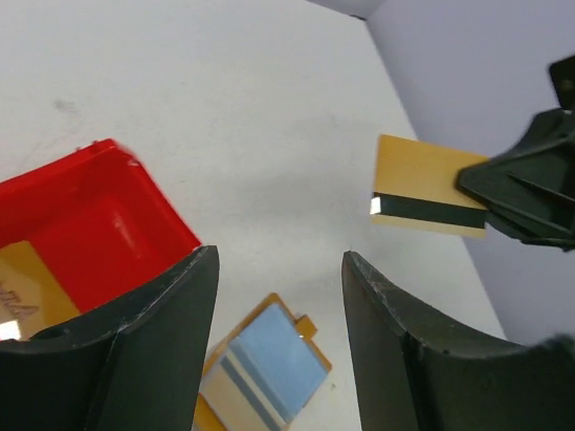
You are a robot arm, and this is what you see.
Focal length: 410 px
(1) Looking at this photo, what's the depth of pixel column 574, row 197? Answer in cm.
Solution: As far as I can tell, pixel column 574, row 197 is 26.2 centimeters from the camera.
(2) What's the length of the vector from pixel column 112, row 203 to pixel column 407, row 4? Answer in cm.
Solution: A string stretched from pixel column 112, row 203 to pixel column 407, row 4 would measure 72.6 centimeters.
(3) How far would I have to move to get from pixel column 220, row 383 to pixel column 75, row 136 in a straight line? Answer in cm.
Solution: Pixel column 220, row 383 and pixel column 75, row 136 sit about 25.3 centimeters from each other.
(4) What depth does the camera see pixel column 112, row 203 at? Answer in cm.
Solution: Pixel column 112, row 203 lies at roughly 36.5 centimeters from the camera.
